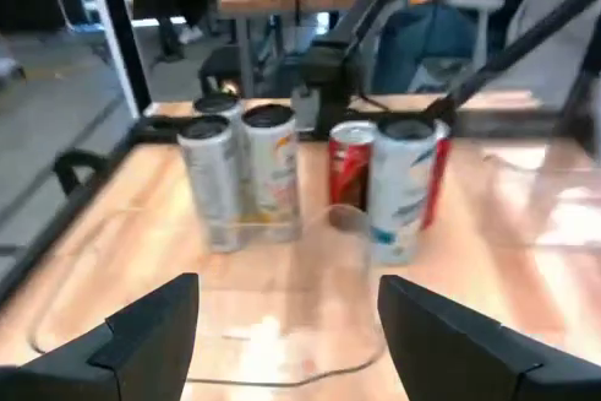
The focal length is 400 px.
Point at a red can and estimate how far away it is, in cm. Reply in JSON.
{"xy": [353, 135], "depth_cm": 43.1}
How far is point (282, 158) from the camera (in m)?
0.414
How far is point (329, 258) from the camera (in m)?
0.464
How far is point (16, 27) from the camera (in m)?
4.245
